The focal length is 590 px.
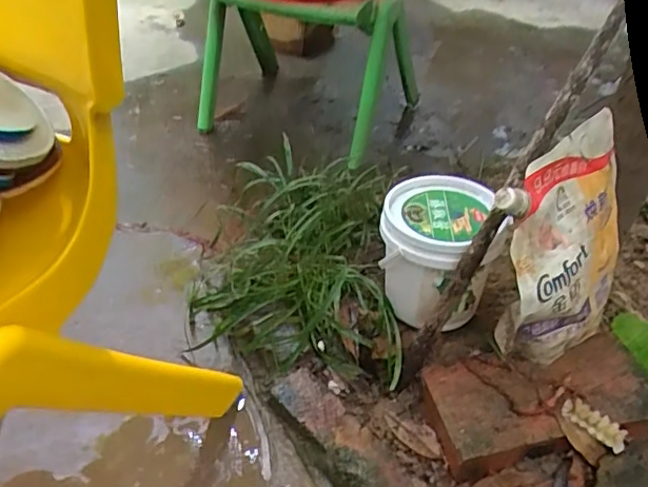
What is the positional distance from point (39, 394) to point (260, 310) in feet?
1.042

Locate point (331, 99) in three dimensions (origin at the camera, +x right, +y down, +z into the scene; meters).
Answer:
(0.013, -0.263, 1.078)

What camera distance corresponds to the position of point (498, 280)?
0.685m

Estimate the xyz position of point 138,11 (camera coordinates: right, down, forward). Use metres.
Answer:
(-0.443, -0.556, 1.411)

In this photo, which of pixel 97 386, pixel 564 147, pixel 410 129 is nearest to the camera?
pixel 97 386

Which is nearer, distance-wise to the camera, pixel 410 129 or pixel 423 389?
pixel 423 389

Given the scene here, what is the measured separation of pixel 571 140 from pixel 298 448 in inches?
14.98

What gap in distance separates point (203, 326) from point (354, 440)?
24.0cm

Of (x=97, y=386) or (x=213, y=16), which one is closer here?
(x=97, y=386)

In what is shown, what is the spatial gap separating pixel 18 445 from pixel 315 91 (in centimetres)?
83.0

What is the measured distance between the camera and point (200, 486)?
55.7cm

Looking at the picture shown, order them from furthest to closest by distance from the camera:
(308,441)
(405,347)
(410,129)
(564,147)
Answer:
(410,129), (405,347), (308,441), (564,147)

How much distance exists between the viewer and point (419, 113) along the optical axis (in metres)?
1.115

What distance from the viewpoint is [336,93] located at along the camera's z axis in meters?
1.060

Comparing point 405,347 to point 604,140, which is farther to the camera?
point 405,347

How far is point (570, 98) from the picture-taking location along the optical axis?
1.536 ft

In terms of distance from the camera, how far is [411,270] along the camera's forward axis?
1.946ft

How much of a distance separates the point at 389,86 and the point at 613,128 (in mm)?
665

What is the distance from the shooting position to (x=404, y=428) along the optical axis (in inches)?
22.87

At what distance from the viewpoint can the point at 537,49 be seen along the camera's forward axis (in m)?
1.311

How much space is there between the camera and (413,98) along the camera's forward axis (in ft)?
3.440

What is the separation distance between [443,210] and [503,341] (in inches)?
5.94

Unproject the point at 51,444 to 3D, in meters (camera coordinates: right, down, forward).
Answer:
(-0.281, 0.206, 0.607)
